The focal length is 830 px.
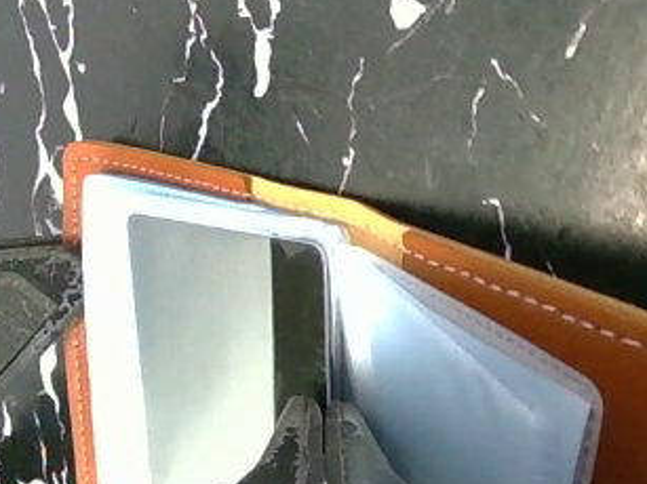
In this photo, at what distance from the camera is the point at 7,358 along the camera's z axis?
0.188m

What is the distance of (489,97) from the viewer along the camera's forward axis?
0.120 m

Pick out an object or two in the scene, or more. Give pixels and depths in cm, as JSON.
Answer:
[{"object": "whitish credit card", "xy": [207, 375], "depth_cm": 16.9}]

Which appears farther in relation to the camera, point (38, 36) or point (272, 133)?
point (38, 36)

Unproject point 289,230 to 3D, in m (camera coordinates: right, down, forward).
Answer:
(-0.006, -0.002, 0.143)

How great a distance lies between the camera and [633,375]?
10.5 centimetres

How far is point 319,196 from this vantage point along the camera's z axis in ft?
0.475

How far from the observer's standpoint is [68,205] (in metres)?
0.201

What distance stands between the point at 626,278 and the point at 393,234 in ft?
0.122

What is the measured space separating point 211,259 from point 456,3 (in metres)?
0.068

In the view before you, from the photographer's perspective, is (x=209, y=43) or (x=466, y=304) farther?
(x=209, y=43)

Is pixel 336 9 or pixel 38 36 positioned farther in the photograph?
pixel 38 36

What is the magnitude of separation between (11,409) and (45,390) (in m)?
0.028

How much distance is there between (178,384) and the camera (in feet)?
0.572

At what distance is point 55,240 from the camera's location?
19.2 centimetres

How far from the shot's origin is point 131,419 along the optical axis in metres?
0.181

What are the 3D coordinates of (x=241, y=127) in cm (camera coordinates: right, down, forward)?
(-1.5, -2.1, 15.7)

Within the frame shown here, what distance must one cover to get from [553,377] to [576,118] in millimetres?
35
